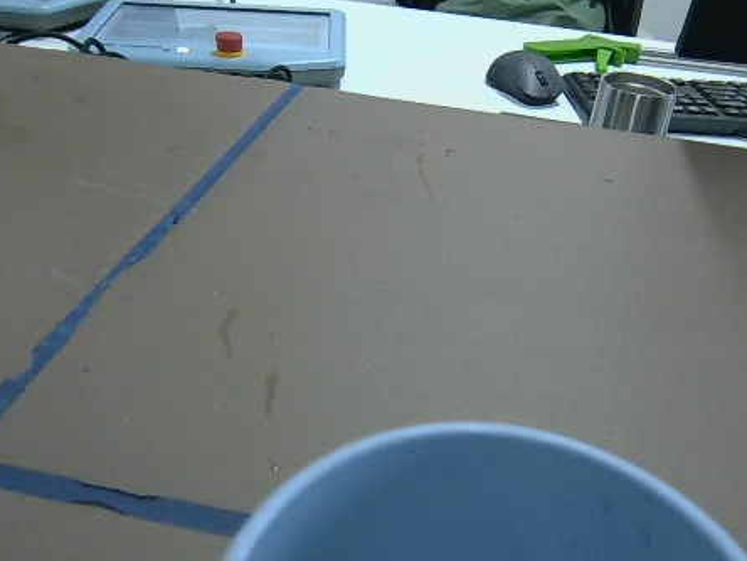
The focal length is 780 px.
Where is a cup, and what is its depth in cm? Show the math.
Pixel: (633, 101)
Edges: (595, 97), (672, 108)
Apparent size = sqrt((672 - 595)^2 + (108 - 97)^2) = 78 px
Real size: about 5.5 cm
Depth = focal length * real size / apparent size = 780 * 5.5 / 78 = 55.0 cm
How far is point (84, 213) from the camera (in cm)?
39.6
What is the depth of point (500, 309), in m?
0.355
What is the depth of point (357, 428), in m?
0.285
